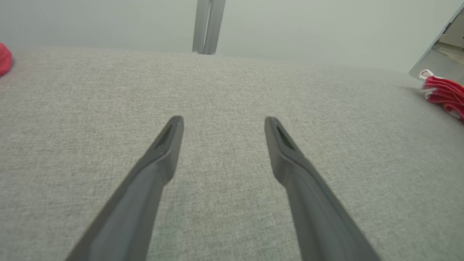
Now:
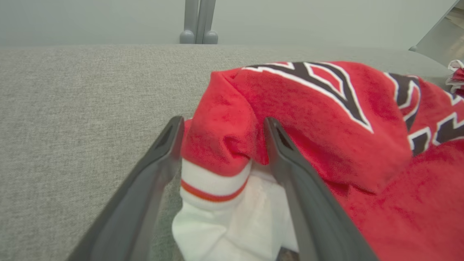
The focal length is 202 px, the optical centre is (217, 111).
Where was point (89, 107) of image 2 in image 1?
[117, 73]
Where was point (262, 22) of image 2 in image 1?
[262, 44]
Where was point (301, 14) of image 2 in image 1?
[296, 39]
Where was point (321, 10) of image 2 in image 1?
[314, 37]
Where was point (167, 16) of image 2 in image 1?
[179, 35]
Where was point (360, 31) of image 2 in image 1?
[352, 57]
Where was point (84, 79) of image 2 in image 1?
[113, 58]
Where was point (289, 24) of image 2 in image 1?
[285, 47]
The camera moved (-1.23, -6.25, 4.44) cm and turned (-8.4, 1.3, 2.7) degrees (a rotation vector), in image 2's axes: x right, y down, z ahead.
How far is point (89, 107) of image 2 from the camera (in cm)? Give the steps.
Match in image 1: (117, 73)
Lens distortion: small
With the camera's turn undone = (117, 73) rotated by (8.4, -1.3, -2.7) degrees = (105, 46)
Shift in y = 46 − 107 = -61 px
Pixels from centre = 46 − 111 = -65 px
Depth = (focal length × move down − pixels from centre × move ahead) ÷ shift = (202 × (-6.25) − (-65) × 4.44) ÷ (-61) = (-1262.5 − (-288.6)) ÷ (-61) = -973.9 ÷ (-61) = 16.0 cm
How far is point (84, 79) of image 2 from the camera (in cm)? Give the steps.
Match in image 1: (113, 58)
Lens distortion: small
With the camera's turn undone = (113, 58) rotated by (8.4, -1.3, -2.7) degrees = (98, 29)
Shift in y = 29 − 79 = -50 px
Pixels from centre = 29 − 111 = -82 px
Depth = (focal length × move down − pixels from centre × move ahead) ÷ shift = (202 × (-6.25) − (-82) × 4.44) ÷ (-50) = (-1262.5 − (-364.08)) ÷ (-50) = -898.42 ÷ (-50) = 18.0 cm
